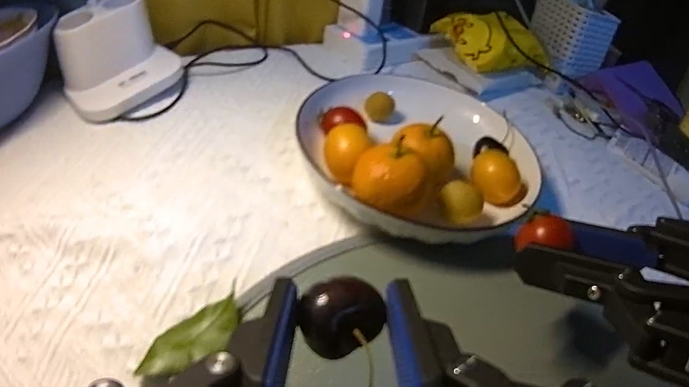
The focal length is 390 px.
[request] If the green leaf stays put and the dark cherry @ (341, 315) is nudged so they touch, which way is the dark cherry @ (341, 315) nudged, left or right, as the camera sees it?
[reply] left
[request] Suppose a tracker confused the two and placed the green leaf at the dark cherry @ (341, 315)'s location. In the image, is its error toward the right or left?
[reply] right
